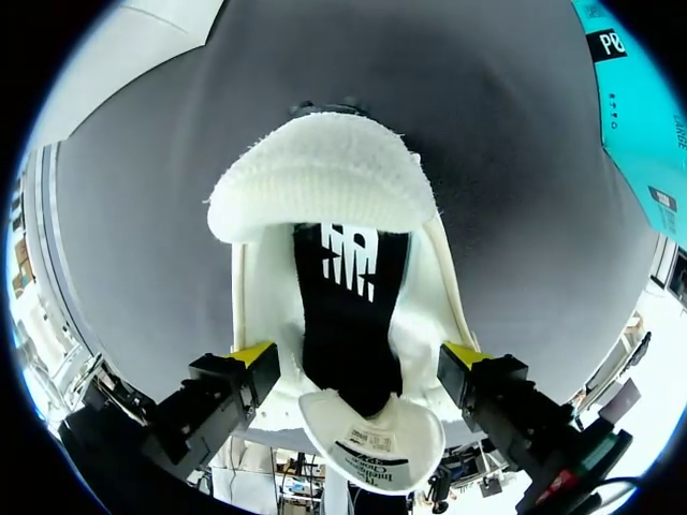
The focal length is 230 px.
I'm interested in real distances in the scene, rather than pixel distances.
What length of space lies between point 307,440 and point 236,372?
399 mm

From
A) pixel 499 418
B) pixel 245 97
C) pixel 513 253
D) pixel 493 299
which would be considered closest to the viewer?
pixel 499 418

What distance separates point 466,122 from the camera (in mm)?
119

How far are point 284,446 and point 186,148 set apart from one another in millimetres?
548

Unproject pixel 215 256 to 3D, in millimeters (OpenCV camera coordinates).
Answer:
(-118, -6, 157)

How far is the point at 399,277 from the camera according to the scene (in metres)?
0.122

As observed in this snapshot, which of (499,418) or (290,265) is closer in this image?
(499,418)

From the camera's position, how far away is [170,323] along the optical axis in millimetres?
192

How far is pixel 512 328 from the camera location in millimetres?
206

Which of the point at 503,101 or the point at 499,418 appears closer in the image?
the point at 499,418

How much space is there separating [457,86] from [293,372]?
0.214 m

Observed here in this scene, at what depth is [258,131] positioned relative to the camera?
0.119 metres

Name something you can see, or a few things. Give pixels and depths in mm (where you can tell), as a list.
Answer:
- fuzzy heel collar (322,182)
- black insole (348,311): 137 mm

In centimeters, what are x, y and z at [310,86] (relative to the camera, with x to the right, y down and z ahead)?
(-3.1, -11.3, 10.8)

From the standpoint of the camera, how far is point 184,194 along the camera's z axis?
0.132 m

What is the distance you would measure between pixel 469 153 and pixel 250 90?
0.156 metres

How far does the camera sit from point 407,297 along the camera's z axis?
0.391ft

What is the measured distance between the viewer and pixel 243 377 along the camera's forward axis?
67 mm
